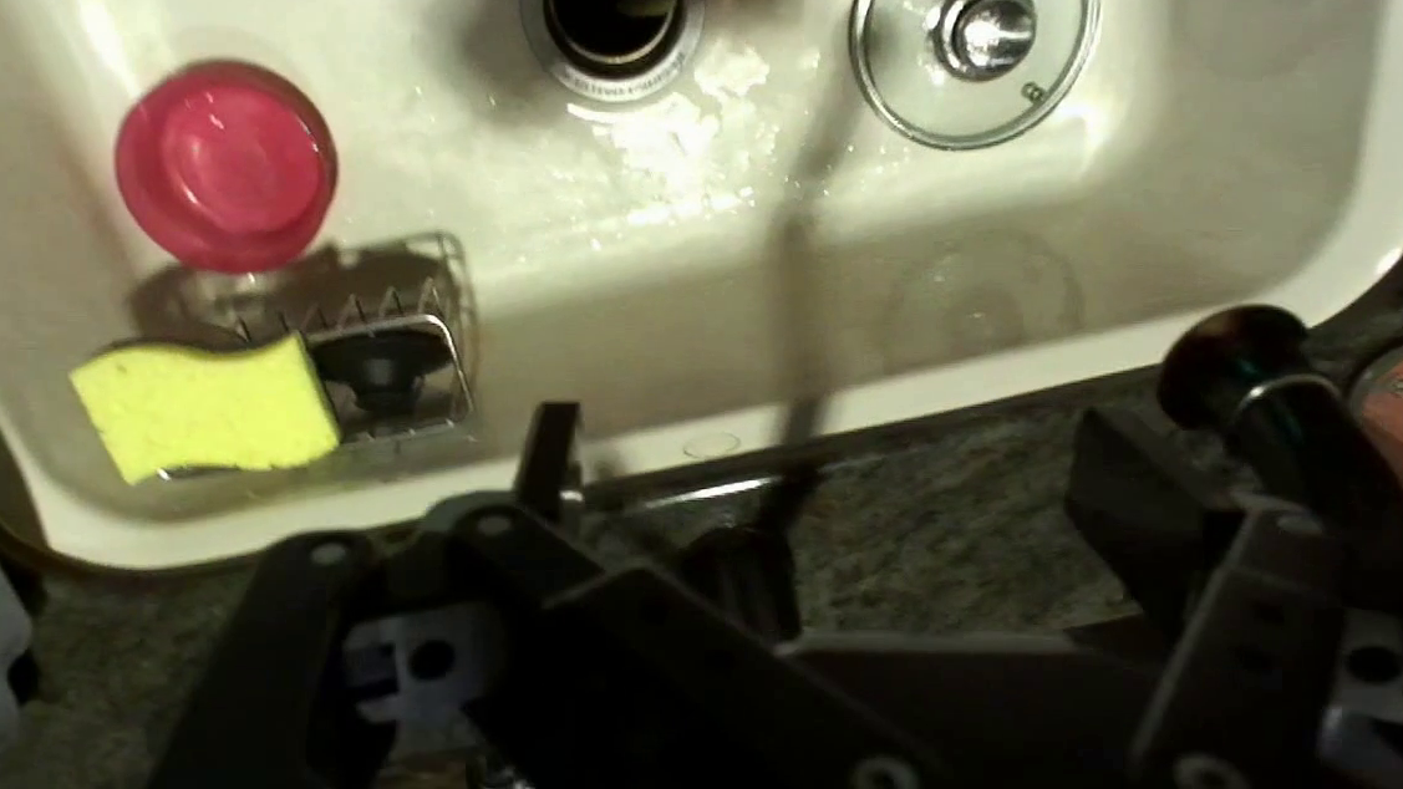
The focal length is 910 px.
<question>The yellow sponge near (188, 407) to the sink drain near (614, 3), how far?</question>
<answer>341 mm.</answer>
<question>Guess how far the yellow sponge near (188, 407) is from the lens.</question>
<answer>470 mm.</answer>
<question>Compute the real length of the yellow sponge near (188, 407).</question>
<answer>116 mm.</answer>
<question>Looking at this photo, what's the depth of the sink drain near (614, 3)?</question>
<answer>568 mm.</answer>
